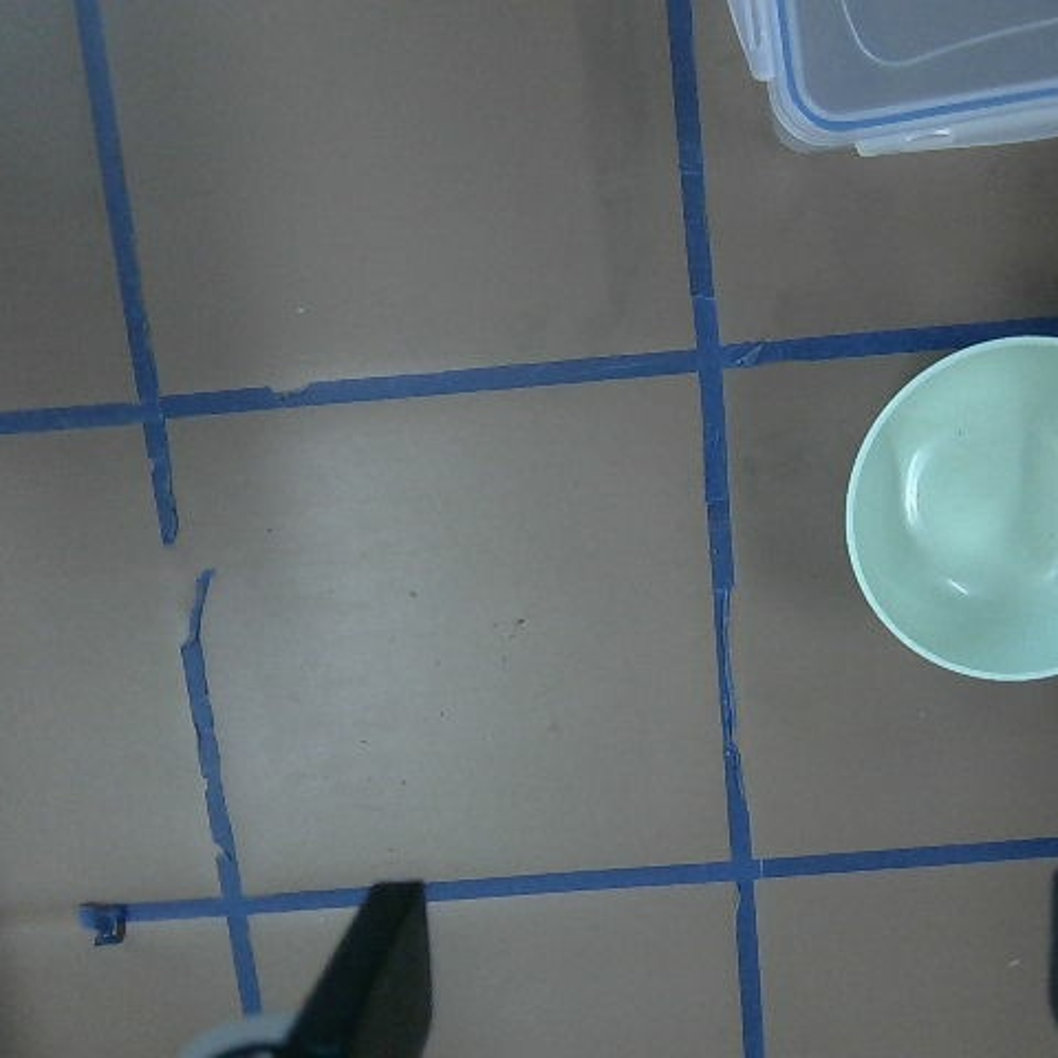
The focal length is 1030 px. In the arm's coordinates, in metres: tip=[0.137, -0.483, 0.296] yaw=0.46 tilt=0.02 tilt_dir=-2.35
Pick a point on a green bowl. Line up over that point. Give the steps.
Green bowl: pixel (1021, 486)
Where the gripper would land: (697, 578)
Offset right in the picture ≈ 0.142 m
Offset up in the picture ≈ 0.039 m
Picture right, in the arm's axes = (cos(yaw), sin(yaw)) = (cos(0.46), sin(0.46)) = (0.896, 0.444)
Picture up, in the arm's axes = (-sin(yaw), cos(yaw)) = (-0.444, 0.896)
Move = offset right × picture right + offset up × picture up = 0.142 × (0.896, 0.444) + 0.039 × (-0.444, 0.896) = (0.110, 0.098) m
Target = tip + move = (0.137, -0.483) + (0.110, 0.098) = (0.247, -0.385) m
Length of the move = √(0.110² + 0.098²) = 0.147 m
Lined up already (within 0.02 m)? 0.147 ≥ 0.02, so no
